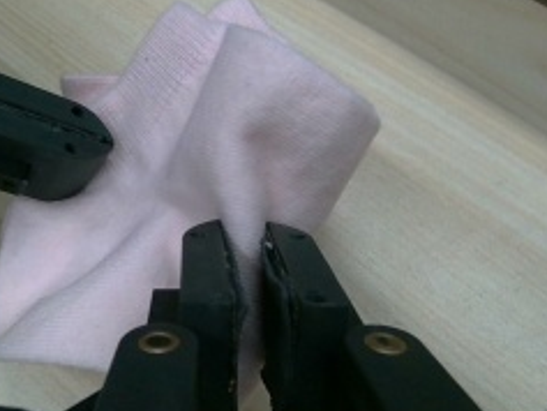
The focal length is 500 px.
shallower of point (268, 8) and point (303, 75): Point (303, 75)
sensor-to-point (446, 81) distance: 16.5 centimetres
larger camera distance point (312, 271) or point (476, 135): Point (476, 135)
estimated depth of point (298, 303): 7.0 centimetres
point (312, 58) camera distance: 16.7 centimetres
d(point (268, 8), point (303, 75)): 10.0 centimetres
